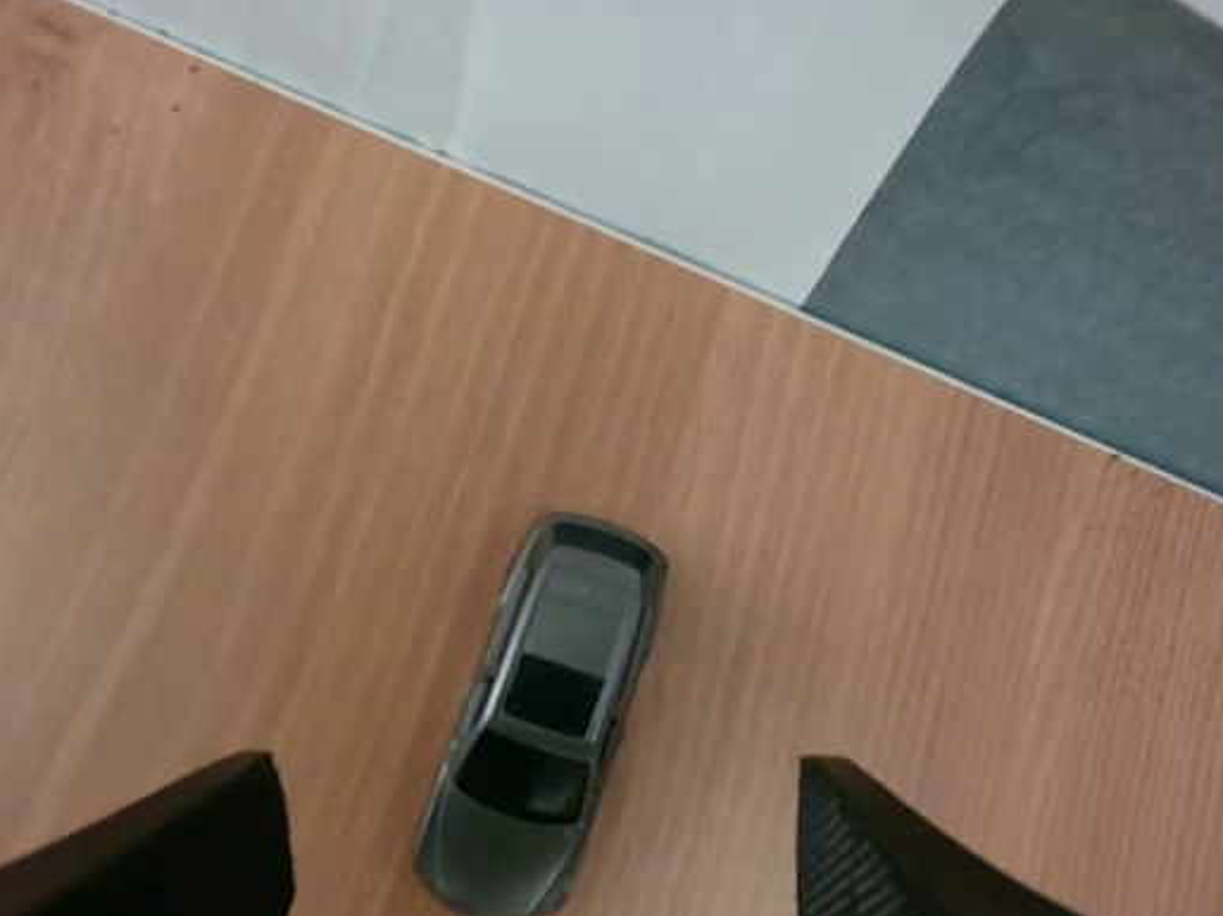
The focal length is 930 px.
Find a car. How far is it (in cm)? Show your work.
Position in the image: (536, 738)
Endpoints: (467, 695), (618, 746)
Size in the image = sqrt((618 - 467)^2 + (746 - 695)^2) = 159 px
Physical size: about 2.5 cm
Depth = focal length * physical size / size in the image = 930 * 2.5 / 159 = 14.6 cm
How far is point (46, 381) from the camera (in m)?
0.154
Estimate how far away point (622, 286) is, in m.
0.181
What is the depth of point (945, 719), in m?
0.182
